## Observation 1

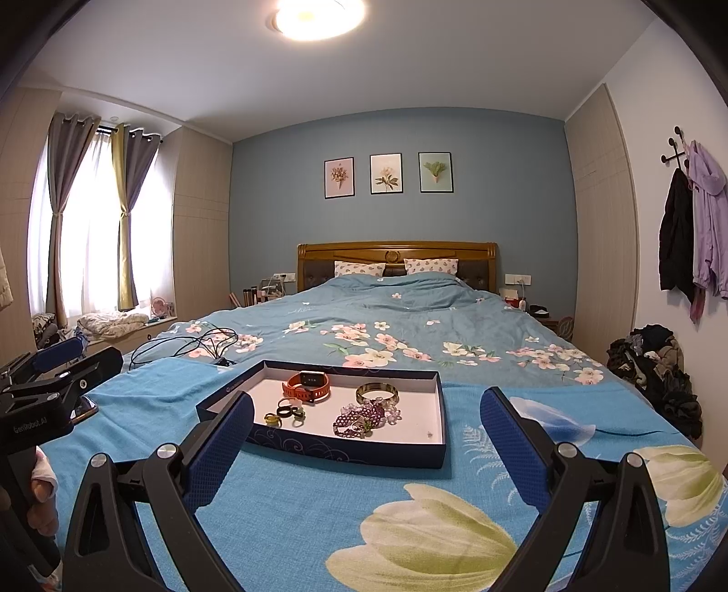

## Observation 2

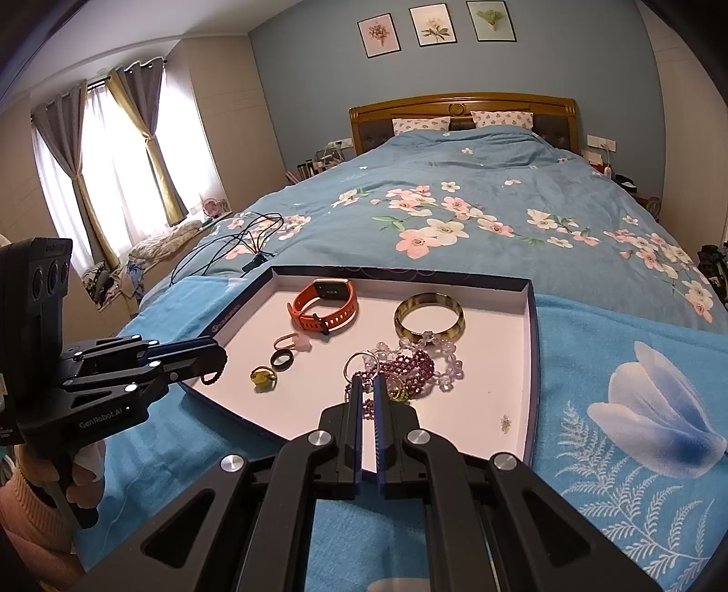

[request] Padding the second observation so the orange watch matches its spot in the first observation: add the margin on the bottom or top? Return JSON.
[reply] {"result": "top"}
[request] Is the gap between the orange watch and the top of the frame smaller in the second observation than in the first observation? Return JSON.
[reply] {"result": "yes"}
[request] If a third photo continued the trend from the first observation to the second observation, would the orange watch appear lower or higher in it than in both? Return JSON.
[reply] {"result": "higher"}
